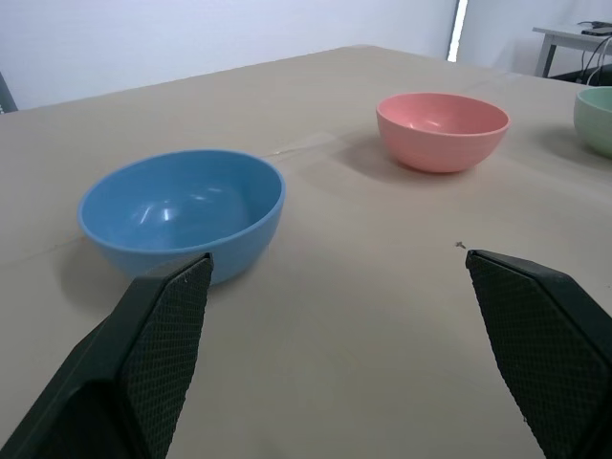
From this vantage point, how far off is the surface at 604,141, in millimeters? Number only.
386
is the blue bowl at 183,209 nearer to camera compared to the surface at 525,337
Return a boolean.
False
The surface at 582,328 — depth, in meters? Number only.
0.063
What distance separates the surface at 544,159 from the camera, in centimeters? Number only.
40.6
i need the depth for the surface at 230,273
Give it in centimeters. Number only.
22.7
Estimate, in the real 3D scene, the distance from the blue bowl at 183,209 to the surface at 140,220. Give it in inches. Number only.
1.3
